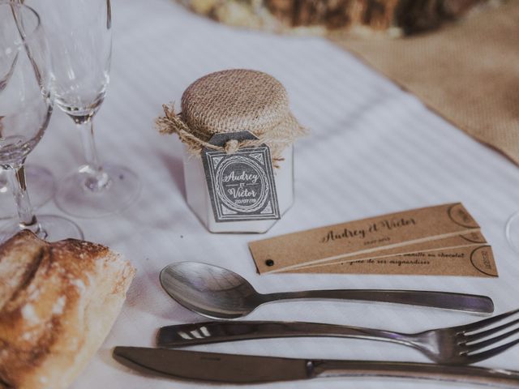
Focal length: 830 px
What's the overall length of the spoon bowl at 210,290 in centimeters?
About 5.8 cm.
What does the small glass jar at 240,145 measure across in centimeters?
It measures about 6.9 cm.
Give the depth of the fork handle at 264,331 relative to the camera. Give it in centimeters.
I'd estimate 41.8 cm.
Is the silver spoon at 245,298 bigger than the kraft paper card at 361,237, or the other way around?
The silver spoon, I'd say.
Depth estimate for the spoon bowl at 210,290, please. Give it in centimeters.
Estimated at 44.2 cm.
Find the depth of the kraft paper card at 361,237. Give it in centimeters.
Roughly 48.3 cm.
